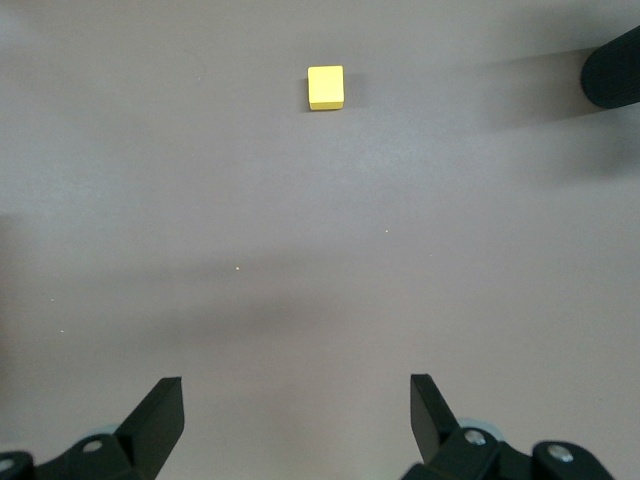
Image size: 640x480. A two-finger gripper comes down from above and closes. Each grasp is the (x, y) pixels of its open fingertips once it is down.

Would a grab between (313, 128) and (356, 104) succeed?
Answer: No

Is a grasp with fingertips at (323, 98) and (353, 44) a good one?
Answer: No

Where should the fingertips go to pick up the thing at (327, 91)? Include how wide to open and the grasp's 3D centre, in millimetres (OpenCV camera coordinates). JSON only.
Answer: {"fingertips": [[303, 91], [349, 90]], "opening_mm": 68, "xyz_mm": [5, -224, 574]}

